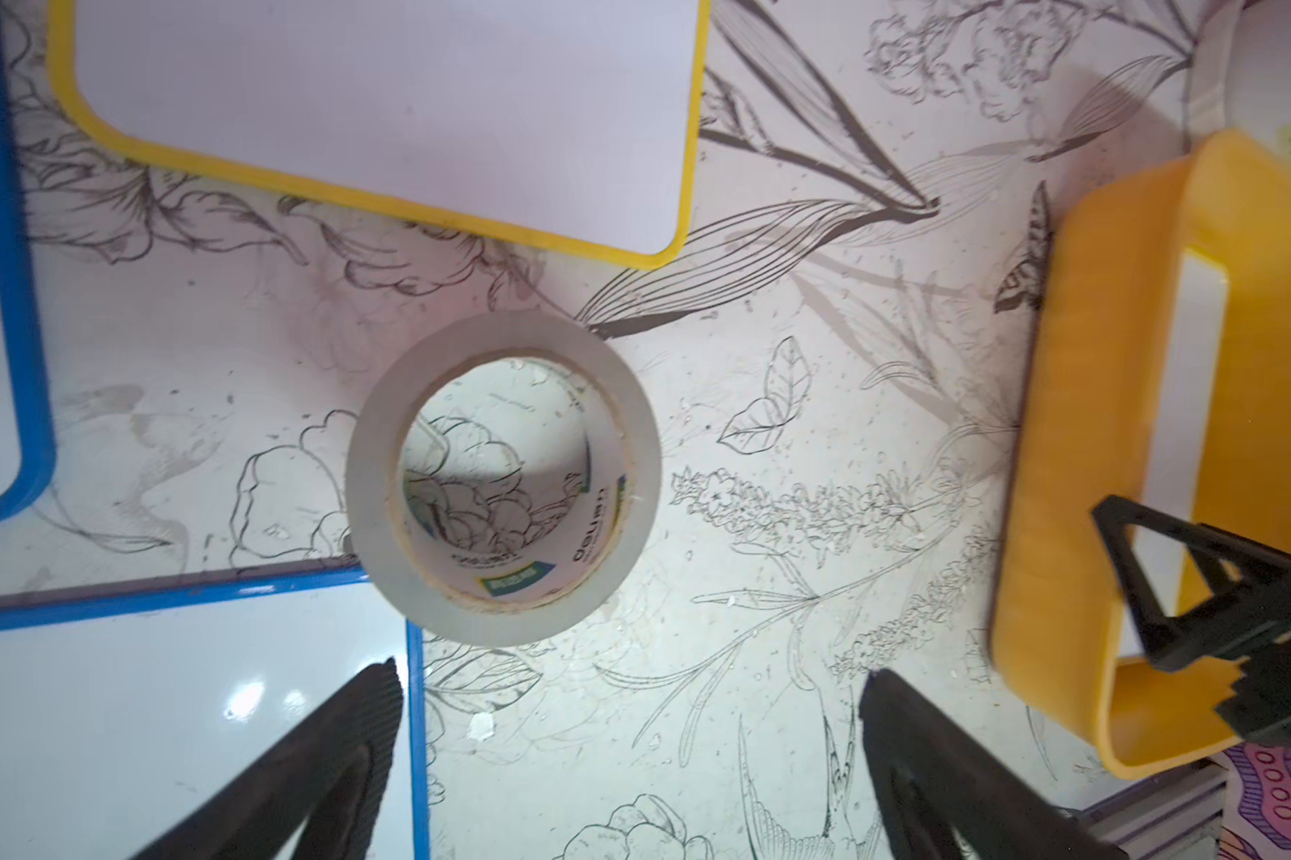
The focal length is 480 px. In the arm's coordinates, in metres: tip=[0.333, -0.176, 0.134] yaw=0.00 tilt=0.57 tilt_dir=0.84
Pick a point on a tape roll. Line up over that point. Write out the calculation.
Tape roll: pixel (509, 596)
Spot straight below the gripper: (520, 530)
Gap right in the image ≈ -0.011 m
Gap up in the image ≈ -0.010 m
Image right, in the arm's axes = (cos(yaw), sin(yaw)) = (cos(0.00), sin(0.00)) = (1.000, 0.000)
Image up, in the arm's axes = (-sin(yaw), cos(yaw)) = (0.000, 1.000)
Move = gap right × image right + gap up × image up = -0.011 × (1.000, 0.000) + (-0.010) × (0.000, 1.000) = (-0.011, -0.010) m
Goal = tip + move = (0.333, -0.176) + (-0.011, -0.010) = (0.322, -0.186) m
Length of the move = √((-0.011)² + (-0.010)²) = 0.015 m
Lined up to begin with (within 0.02 m)? 0.015 < 0.02, so yes
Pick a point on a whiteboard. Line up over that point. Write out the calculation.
Whiteboard: pixel (509, 112)
Spot straight below the gripper: (520, 530)
Gap right in the image ≈ -0.003 m
Gap up in the image ≈ 0.160 m
Image right, in the arm's axes = (cos(yaw), sin(yaw)) = (cos(0.00), sin(0.00)) = (1.000, 0.000)
Image up, in the arm's axes = (-sin(yaw), cos(yaw)) = (0.000, 1.000)
Move = gap right × image right + gap up × image up = -0.003 × (1.000, 0.000) + 0.160 × (0.000, 1.000) = (-0.003, 0.160) m
Goal = tip + move = (0.333, -0.176) + (-0.003, 0.160) = (0.330, -0.016) m
Length of the move = √((-0.003)² + 0.160²) = 0.160 m
Lined up to begin with (within 0.02 m)? 0.160 ≥ 0.02, so no
